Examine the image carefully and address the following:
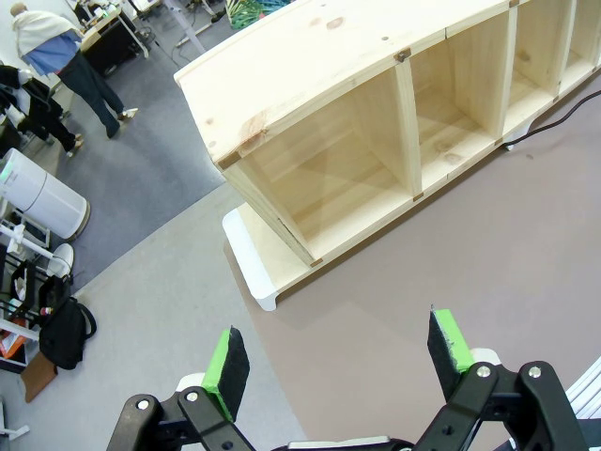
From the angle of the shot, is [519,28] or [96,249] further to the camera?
[96,249]

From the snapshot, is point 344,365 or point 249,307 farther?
point 249,307

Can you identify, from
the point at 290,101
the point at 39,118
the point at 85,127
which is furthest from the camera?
the point at 85,127

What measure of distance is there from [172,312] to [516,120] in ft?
5.785

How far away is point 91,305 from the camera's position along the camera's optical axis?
6.460 ft

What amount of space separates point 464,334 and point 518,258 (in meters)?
0.153

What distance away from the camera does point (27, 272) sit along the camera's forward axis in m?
1.786

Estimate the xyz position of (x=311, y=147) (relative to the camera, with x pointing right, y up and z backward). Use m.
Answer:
(0.019, 0.148, -0.591)

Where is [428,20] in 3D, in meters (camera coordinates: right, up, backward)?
(0.134, 0.220, -0.290)

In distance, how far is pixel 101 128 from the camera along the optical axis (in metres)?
3.006

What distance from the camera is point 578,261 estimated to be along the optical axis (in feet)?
1.392

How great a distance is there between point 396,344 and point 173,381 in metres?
1.466

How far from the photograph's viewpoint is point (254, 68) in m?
0.331

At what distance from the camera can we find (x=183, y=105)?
101.09 inches

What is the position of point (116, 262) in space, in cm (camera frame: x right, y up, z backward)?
(-123.0, -21.4, -205.0)

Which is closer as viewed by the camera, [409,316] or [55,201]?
[409,316]

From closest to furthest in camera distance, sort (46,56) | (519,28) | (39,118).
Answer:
1. (519,28)
2. (46,56)
3. (39,118)

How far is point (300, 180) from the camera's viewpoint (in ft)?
1.944

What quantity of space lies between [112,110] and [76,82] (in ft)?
1.951

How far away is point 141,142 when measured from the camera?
2555 mm

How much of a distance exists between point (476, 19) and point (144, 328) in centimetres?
198.5

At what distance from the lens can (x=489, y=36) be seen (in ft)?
1.157

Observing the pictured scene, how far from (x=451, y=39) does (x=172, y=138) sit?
2.346m
